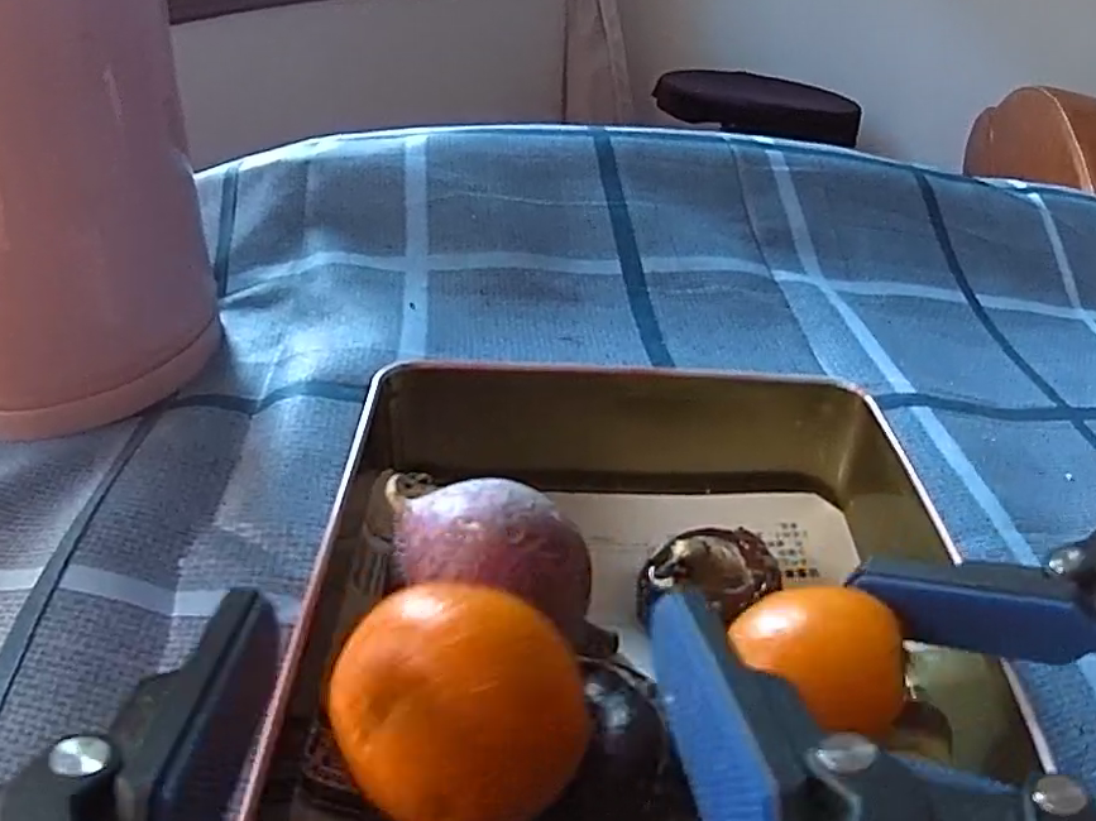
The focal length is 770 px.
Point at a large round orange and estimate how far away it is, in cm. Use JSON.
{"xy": [459, 711], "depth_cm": 11.4}
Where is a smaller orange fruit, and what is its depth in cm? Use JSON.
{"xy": [819, 661], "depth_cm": 12.6}
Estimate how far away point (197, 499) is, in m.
0.242
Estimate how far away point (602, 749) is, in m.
0.133
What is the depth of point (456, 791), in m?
0.112
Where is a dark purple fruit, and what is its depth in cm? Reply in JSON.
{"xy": [617, 749], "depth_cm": 13.2}
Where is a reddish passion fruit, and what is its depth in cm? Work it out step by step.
Pixel: (494, 547)
Edges: (399, 511), (592, 582)
Apparent size = sqrt((592 - 399)^2 + (582 - 511)^2) = 206 px
Actual size: about 4.5 cm
Distance from the camera = focal length * actual size / apparent size = 770 * 4.5 / 206 = 16.8 cm
